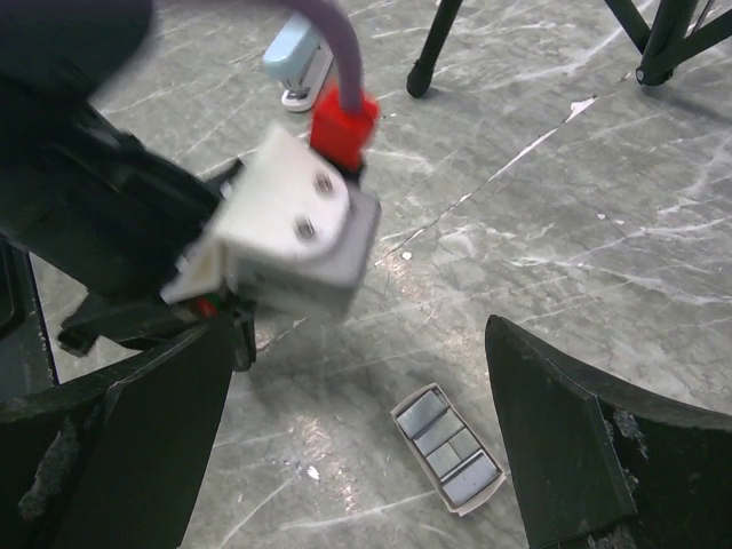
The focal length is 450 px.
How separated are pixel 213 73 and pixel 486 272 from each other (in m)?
0.346

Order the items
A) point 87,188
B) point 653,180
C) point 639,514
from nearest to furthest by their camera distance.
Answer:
point 639,514
point 87,188
point 653,180

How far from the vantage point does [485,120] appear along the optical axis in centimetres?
32.8

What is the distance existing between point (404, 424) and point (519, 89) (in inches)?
9.99

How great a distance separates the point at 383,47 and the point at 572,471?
390 mm

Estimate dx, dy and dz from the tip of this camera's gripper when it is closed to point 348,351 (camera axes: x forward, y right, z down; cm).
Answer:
(12.8, -1.1, 3.1)

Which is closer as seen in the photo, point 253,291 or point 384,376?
point 253,291

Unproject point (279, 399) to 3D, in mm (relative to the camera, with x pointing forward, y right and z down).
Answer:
(275, -58, 78)

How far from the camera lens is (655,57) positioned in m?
0.270

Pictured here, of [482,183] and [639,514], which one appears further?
[482,183]

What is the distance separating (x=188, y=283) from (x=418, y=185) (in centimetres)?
19.6

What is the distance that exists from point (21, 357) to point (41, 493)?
0.360 meters

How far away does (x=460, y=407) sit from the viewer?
0.806 feet

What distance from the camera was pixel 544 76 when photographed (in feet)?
1.090

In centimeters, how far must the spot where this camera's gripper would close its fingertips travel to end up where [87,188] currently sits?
10.2

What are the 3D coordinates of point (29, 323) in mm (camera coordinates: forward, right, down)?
(358, -278, 41)

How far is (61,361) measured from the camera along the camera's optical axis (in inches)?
13.17

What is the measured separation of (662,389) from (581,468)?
181mm

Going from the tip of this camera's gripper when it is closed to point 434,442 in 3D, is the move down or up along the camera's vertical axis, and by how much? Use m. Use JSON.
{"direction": "down", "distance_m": 0.070}

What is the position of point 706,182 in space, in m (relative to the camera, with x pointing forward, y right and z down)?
(0.264, 0.197, -0.053)

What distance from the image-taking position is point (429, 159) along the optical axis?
0.326 meters

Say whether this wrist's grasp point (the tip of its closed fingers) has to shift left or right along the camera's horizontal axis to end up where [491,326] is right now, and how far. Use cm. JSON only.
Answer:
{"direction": "right", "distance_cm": 4.3}

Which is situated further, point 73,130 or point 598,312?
point 598,312

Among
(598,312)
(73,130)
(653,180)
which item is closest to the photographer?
(73,130)

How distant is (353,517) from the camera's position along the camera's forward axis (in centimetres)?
23.5

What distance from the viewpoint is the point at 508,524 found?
0.216 metres

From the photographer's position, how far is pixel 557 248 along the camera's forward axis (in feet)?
0.889
